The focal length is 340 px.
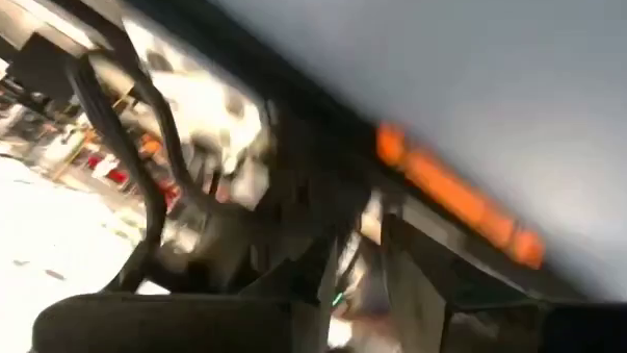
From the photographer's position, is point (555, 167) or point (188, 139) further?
point (188, 139)

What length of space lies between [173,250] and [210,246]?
1.3 cm

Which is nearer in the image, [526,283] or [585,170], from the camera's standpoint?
[585,170]

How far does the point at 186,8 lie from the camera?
0.094 metres

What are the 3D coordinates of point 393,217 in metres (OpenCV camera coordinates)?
(0.026, 0.013, 0.107)

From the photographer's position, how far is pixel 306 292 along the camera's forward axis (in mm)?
62

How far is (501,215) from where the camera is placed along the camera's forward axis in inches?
4.28

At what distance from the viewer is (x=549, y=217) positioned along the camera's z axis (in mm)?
97

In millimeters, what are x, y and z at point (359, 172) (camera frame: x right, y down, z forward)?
(16, -1, 114)

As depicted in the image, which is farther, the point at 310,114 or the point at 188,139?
the point at 188,139

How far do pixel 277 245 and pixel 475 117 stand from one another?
7.0cm

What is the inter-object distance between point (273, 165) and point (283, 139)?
0.049 ft

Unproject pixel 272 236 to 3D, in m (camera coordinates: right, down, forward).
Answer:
(-0.014, 0.020, 0.113)

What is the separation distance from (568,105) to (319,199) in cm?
7.3

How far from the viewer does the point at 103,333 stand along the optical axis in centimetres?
3.6

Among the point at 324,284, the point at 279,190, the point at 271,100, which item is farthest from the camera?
the point at 279,190

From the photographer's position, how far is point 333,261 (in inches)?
3.00

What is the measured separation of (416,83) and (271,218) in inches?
2.65

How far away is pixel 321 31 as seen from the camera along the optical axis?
0.079 m

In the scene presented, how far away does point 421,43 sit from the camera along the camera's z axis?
67mm

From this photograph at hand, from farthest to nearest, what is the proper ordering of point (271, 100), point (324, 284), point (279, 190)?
point (279, 190) → point (271, 100) → point (324, 284)

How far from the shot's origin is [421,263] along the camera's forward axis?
0.072 meters

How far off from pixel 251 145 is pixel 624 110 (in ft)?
0.325
